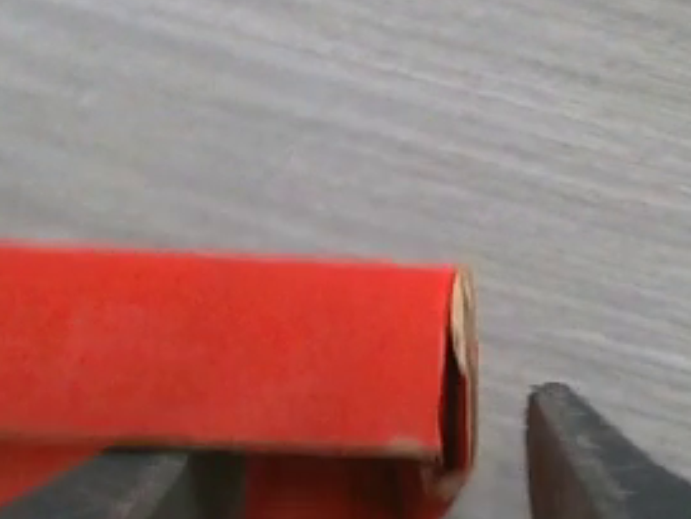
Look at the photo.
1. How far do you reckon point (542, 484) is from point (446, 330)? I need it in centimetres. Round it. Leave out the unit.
3
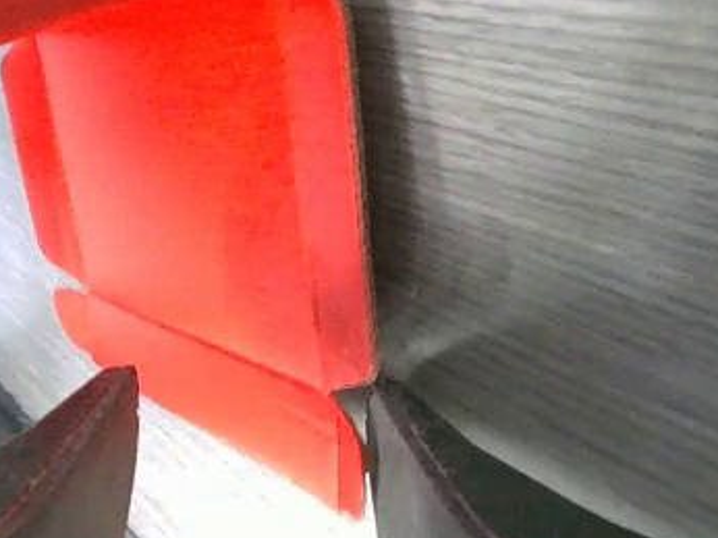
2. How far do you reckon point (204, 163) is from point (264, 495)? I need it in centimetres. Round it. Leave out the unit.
10
